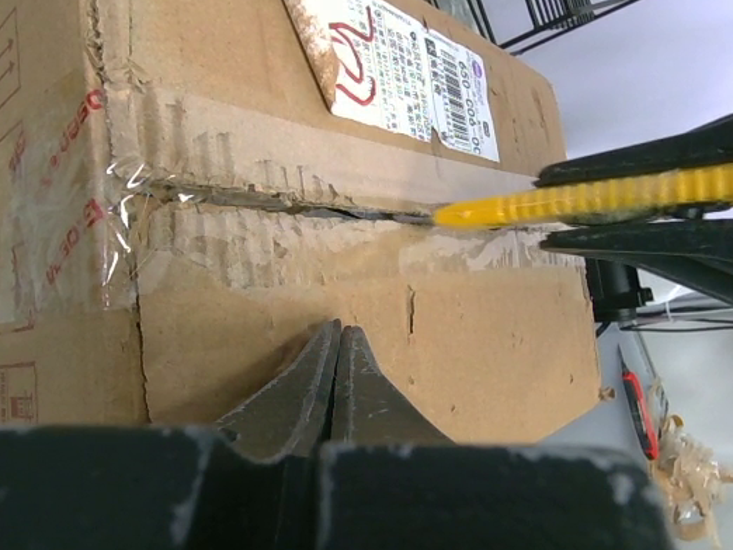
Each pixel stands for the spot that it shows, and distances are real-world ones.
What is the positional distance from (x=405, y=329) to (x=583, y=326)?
0.15 meters

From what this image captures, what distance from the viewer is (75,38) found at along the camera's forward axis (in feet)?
0.36

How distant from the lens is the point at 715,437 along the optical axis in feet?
3.38

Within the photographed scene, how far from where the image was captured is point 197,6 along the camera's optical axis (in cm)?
13.0

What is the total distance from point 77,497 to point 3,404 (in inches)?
5.30

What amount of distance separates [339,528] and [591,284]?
57.6 centimetres

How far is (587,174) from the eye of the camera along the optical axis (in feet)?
0.50

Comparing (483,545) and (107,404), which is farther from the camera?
(107,404)

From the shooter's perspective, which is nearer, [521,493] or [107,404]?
[521,493]

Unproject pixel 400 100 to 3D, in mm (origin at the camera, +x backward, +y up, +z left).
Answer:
(-193, 61, -12)

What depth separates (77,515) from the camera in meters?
0.03

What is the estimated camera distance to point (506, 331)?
0.737ft

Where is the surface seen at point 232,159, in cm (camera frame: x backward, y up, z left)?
(-13.1, 2.8, 3.2)

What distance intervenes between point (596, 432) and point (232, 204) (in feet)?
2.46

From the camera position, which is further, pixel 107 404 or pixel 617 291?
pixel 617 291

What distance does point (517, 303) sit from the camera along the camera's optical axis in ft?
0.78

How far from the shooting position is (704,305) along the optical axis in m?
0.81

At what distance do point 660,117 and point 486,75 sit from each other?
59.9 centimetres

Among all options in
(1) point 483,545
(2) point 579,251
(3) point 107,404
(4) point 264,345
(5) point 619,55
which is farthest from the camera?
(5) point 619,55

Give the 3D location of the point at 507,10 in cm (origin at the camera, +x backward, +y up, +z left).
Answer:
(-64.5, 31.3, -16.7)

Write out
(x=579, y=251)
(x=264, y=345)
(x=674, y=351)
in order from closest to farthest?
(x=264, y=345) → (x=579, y=251) → (x=674, y=351)

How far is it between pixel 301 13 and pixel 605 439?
30.69 inches

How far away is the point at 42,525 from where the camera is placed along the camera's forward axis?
1.20 inches
